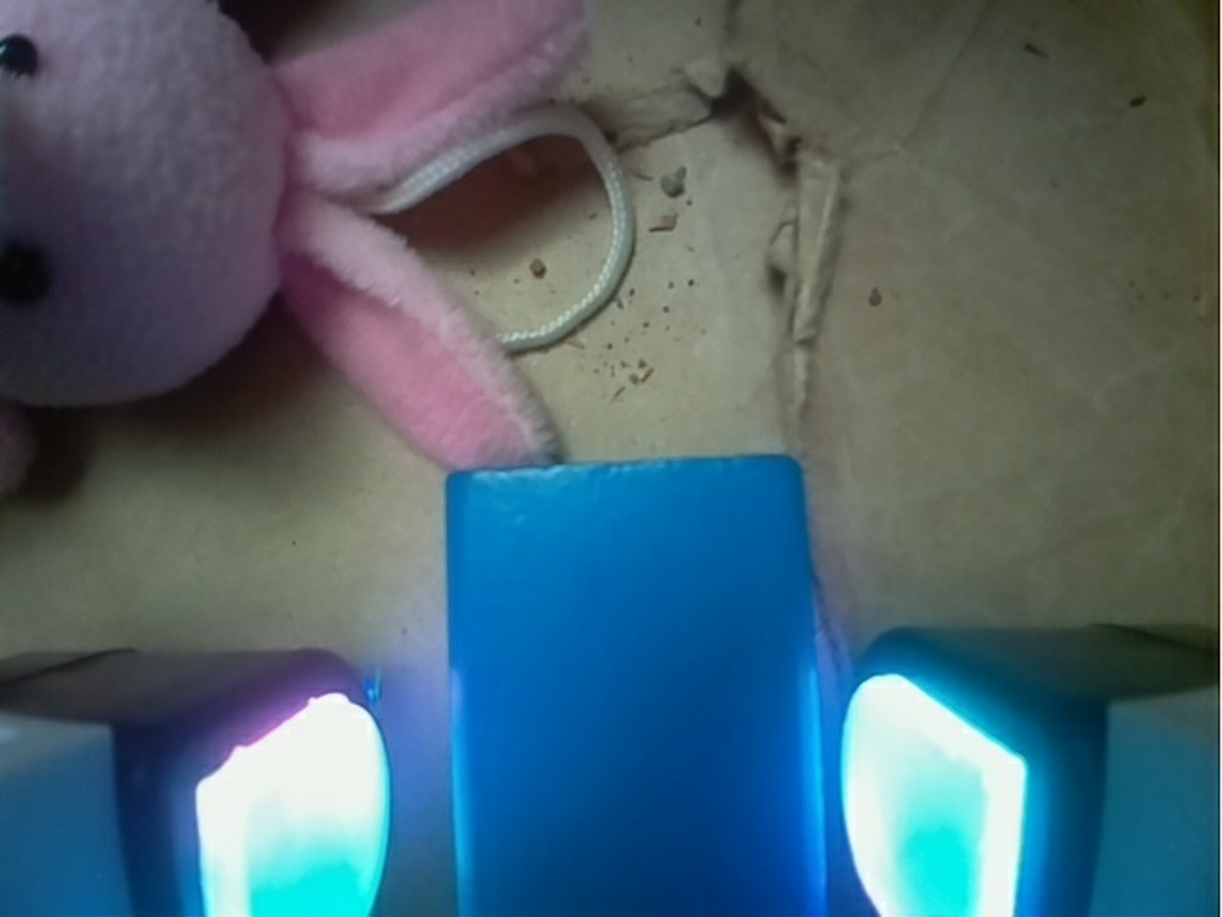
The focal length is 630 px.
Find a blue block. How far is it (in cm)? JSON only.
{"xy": [634, 698], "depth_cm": 5.0}
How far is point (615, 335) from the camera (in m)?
0.07
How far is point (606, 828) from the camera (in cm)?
4.9
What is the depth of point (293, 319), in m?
0.07
